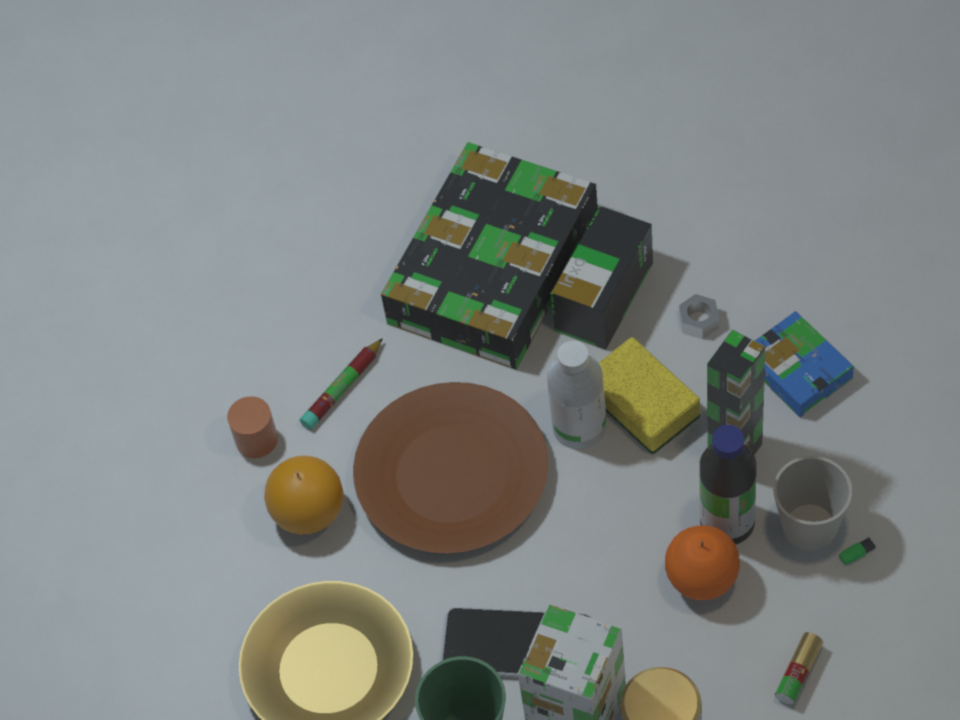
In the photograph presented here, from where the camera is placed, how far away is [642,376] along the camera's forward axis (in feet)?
8.128

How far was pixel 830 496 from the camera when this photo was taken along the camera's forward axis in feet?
7.858

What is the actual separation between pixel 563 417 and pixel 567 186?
0.285m

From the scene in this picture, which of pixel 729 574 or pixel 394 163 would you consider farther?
pixel 394 163

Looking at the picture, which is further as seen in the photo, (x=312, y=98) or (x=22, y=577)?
(x=312, y=98)

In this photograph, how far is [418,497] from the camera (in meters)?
2.461

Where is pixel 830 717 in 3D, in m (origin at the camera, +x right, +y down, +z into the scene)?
(0.332, 0.339, 2.303)

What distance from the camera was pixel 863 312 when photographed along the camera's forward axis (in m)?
2.539

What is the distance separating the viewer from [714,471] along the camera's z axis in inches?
90.76

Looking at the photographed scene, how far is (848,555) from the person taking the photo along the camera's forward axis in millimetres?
2381

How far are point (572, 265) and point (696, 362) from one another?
164mm

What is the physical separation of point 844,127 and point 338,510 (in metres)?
0.717

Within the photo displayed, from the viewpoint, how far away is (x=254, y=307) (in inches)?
102.57

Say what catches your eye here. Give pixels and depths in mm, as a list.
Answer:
- sponge (646,396): 2464 mm
- plug (856,551): 2382 mm

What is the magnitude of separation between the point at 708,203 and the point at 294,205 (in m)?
0.453

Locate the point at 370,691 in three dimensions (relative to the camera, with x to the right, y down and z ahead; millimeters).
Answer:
(-106, 320, 2350)

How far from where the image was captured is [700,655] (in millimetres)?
2348

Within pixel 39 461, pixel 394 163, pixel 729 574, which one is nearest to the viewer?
pixel 729 574
